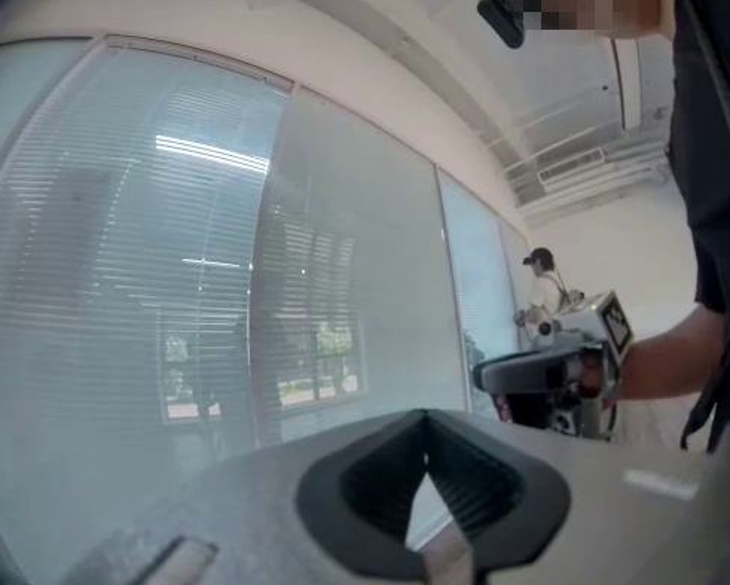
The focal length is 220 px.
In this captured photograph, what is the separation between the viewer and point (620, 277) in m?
1.651

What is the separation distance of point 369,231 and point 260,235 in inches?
17.80

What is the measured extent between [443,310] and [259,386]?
3.060 ft

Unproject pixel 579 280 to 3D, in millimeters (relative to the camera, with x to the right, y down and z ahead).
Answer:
(2714, -178, 2085)

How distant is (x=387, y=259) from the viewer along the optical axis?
39.75 inches

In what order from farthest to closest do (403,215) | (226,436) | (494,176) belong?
(494,176), (403,215), (226,436)

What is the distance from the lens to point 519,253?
2.135 metres

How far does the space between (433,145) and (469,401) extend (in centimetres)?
179.8

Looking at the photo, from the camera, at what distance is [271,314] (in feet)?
2.294

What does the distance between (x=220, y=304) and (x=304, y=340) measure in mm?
275

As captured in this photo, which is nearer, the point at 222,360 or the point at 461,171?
the point at 222,360

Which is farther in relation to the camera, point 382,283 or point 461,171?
point 461,171

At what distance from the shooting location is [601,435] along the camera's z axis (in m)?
0.112

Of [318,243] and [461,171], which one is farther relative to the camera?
[461,171]

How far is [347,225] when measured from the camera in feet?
3.038

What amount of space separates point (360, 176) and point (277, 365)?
880 mm

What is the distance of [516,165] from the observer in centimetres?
229.6

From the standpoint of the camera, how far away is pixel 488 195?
192.1 cm

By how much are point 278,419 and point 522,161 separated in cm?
344.6

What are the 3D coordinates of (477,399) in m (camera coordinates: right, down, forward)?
(0.669, 0.664, 1.173)

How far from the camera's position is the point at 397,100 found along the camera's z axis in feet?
4.415

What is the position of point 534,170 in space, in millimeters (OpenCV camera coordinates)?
(2234, -1733, 2315)

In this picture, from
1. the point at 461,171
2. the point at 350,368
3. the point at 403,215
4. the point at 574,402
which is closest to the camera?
the point at 574,402
